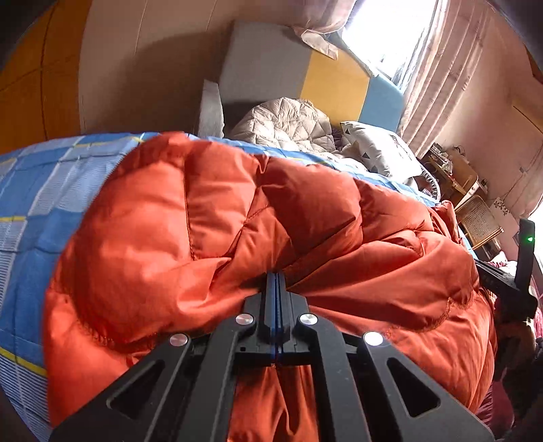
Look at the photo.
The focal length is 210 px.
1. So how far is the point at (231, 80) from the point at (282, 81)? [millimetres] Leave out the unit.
225
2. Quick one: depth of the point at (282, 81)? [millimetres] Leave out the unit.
751
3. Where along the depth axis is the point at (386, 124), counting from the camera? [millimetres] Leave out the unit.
1035
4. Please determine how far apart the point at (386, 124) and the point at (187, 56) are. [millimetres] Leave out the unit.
1211
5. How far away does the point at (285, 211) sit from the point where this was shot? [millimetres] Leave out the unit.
120
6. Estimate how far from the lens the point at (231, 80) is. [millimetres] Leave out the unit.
695
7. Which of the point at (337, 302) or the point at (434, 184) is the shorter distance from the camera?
point at (337, 302)
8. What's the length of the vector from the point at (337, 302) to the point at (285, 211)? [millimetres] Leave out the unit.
59
